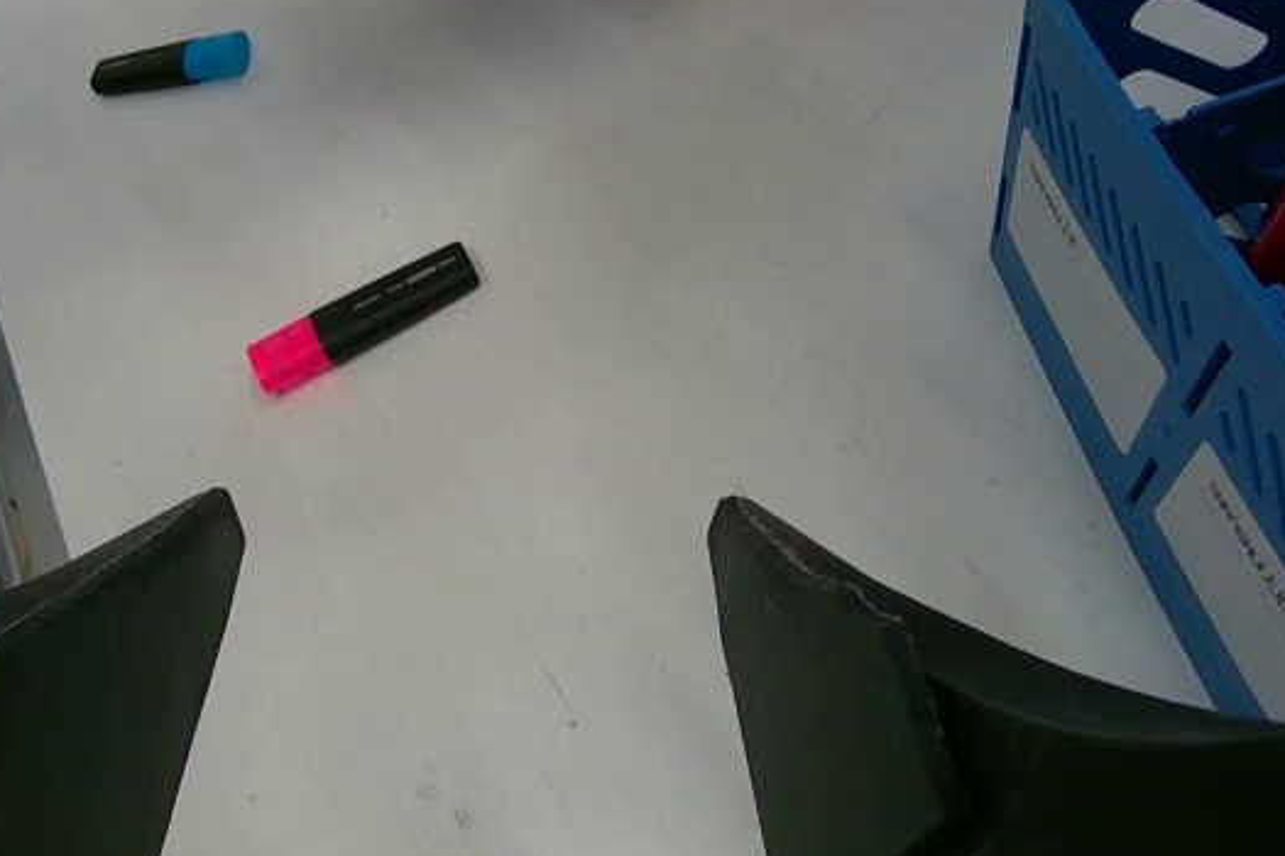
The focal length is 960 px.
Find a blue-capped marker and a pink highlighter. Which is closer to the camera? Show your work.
Blue-capped marker: pixel (211, 57), depth: about 52.5 cm
Pink highlighter: pixel (370, 314), depth: about 40.7 cm
Compare the depths: 40.7 < 52.5
Closer to the camera: pink highlighter
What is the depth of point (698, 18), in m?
0.442
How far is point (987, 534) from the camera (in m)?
0.303
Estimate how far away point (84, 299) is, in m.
0.492
